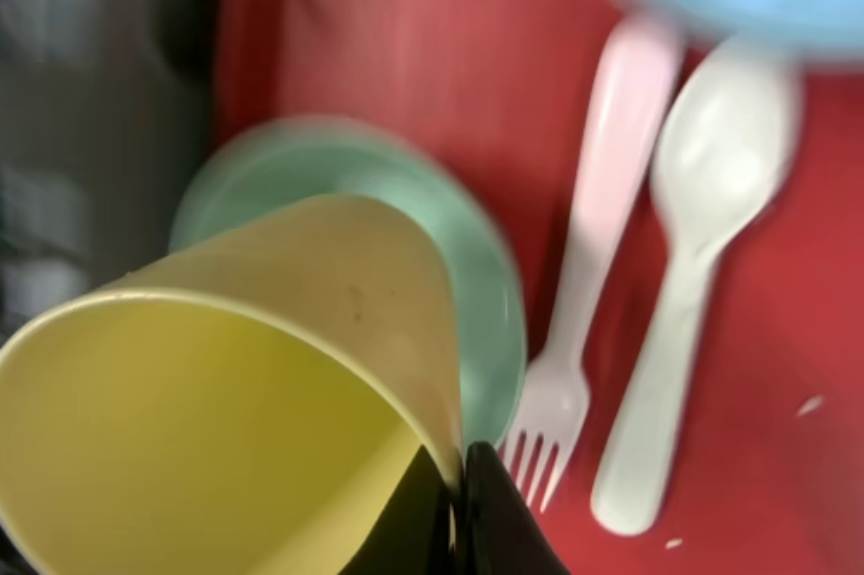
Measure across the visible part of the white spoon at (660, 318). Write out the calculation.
Actual size ~ 14.8 cm
Opposite edges: (592, 498), (762, 53)
Size in pixels = sqrt((762 - 592)**2 + (498 - 53)**2) = 476 px
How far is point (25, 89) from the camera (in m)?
0.160
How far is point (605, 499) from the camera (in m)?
0.191
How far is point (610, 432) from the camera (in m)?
0.192
